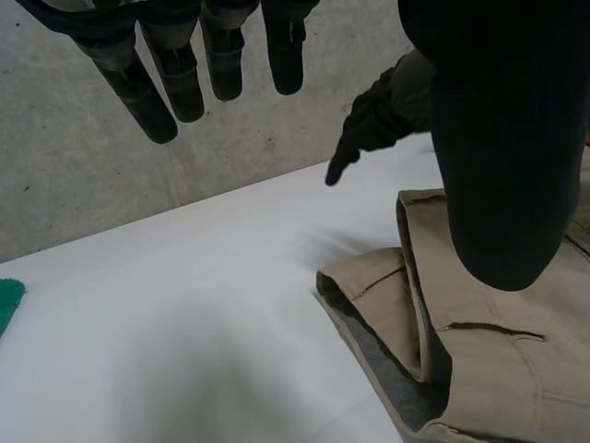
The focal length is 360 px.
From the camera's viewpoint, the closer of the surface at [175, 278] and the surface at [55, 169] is the surface at [175, 278].
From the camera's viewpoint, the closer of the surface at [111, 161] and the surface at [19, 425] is the surface at [19, 425].
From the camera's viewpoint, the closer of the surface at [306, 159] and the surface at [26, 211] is the surface at [26, 211].
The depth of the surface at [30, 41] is 0.508 metres.
